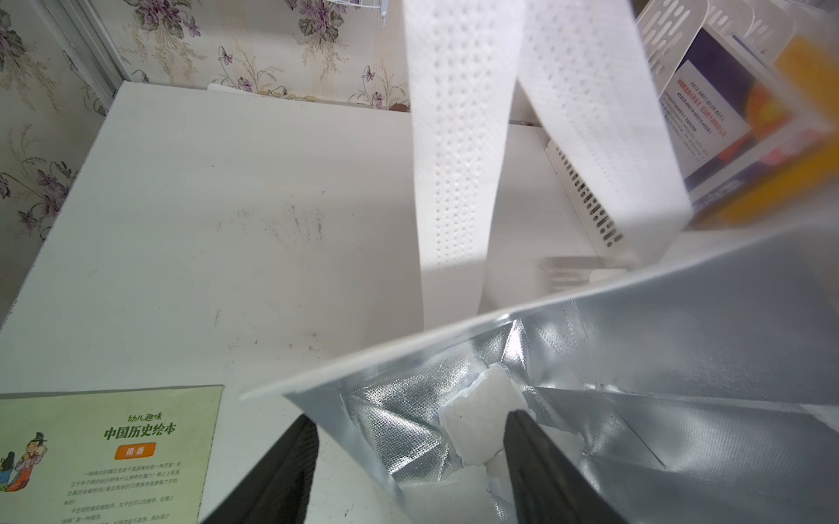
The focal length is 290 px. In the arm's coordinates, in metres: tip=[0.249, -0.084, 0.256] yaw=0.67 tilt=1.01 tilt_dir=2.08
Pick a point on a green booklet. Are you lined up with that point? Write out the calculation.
Green booklet: at (105, 449)
Where the gripper would land, going straight down: (357, 434)
Offset right in the picture ≈ -0.222 m
Offset up in the picture ≈ -0.011 m
Picture right, in the arm's axes = (cos(yaw), sin(yaw)) = (cos(0.67), sin(0.67)) = (0.784, 0.621)
Picture up, in the arm's axes = (-sin(yaw), cos(yaw)) = (-0.621, 0.784)
Move = offset right × picture right + offset up × picture up = -0.222 × (0.784, 0.621) + (-0.011) × (-0.621, 0.784) = (-0.167, -0.146) m
Target = tip + move = (0.249, -0.084) + (-0.167, -0.146) = (0.082, -0.230) m
Distance to move = √((-0.167)² + (-0.146)²) = 0.222 m
Lined up (within 0.02 m)? 0.222 ≥ 0.02, so no
